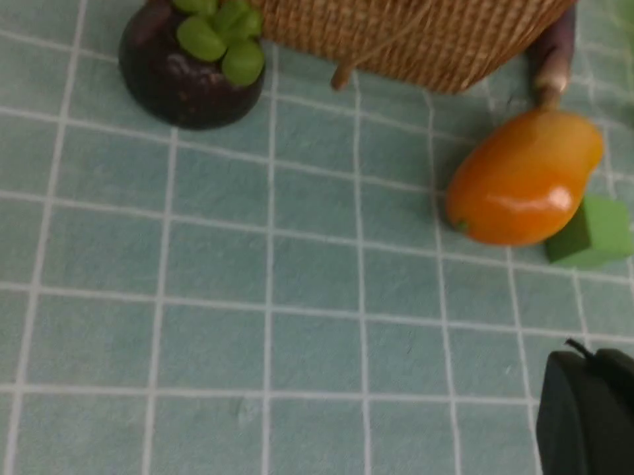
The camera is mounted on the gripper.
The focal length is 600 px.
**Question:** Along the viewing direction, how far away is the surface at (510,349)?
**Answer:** Its depth is about 344 millimetres.

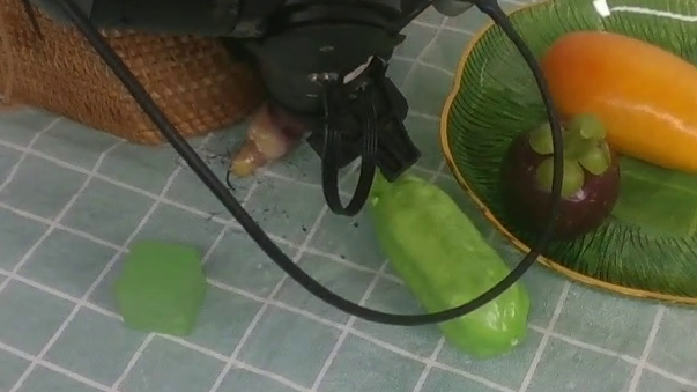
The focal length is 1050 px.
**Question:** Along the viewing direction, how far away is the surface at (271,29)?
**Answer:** Its depth is about 412 millimetres.

